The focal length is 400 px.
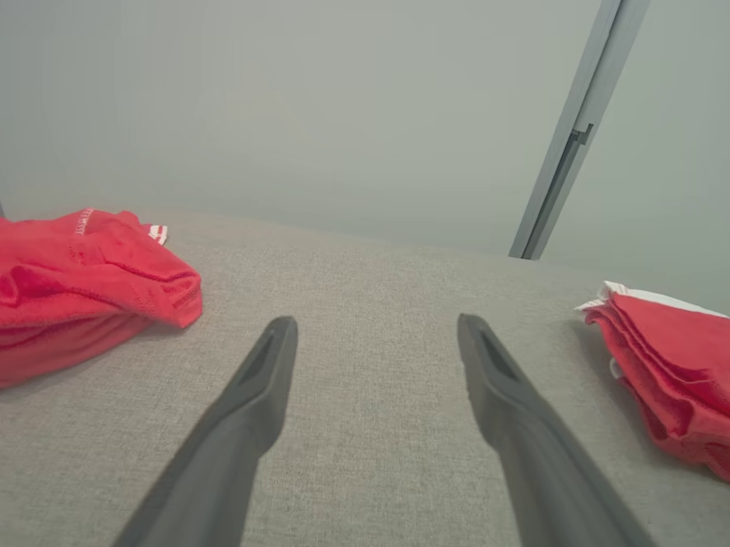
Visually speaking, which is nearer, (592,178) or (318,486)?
(318,486)

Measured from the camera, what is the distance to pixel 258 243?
0.401 metres

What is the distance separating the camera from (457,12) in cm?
59.2

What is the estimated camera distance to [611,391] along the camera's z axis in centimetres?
26.6

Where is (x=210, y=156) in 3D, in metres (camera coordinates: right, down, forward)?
(-0.252, -0.190, 0.685)

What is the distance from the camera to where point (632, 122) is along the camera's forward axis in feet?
2.180

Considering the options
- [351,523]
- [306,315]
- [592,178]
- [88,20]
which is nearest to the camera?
[351,523]

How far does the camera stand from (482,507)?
18.7 centimetres

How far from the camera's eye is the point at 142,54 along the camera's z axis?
613mm

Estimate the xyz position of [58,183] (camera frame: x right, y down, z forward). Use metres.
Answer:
(-0.517, -0.151, 0.704)

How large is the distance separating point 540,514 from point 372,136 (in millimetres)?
667

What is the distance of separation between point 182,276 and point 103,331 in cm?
7.3

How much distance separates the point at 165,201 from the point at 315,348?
576 millimetres

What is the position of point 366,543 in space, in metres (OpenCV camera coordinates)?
(0.001, 0.118, 0.169)

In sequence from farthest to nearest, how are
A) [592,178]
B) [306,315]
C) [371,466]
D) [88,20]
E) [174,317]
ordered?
[592,178]
[88,20]
[306,315]
[174,317]
[371,466]

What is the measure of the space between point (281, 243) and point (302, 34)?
37.1 centimetres

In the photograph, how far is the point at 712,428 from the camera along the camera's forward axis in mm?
199

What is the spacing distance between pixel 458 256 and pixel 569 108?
399mm

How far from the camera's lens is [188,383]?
229mm

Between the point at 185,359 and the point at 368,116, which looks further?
the point at 368,116

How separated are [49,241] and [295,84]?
47.4cm

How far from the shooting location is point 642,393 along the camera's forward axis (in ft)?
0.762

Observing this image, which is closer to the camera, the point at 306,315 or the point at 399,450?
the point at 399,450
